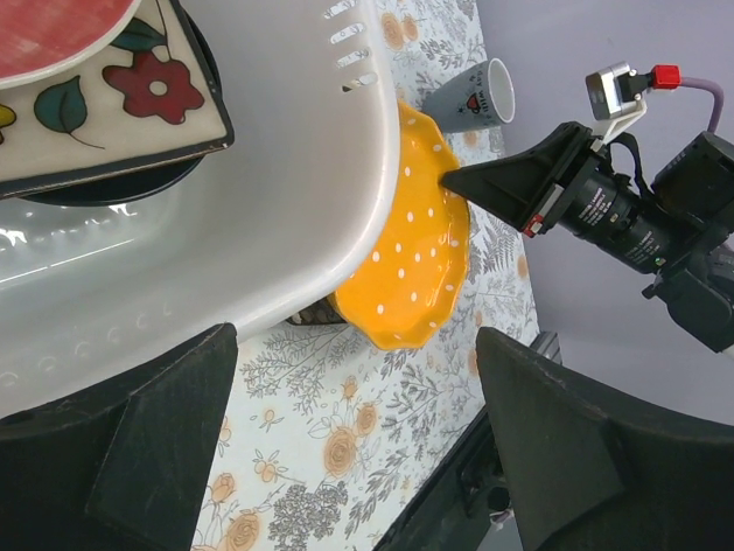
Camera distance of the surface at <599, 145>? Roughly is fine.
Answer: The depth is 36 cm.
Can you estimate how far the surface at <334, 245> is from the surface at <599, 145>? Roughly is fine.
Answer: Best guess: 27 cm.
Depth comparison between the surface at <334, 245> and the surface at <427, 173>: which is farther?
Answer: The surface at <427, 173> sits farther back.
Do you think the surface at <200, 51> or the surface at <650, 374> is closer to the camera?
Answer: The surface at <200, 51>.
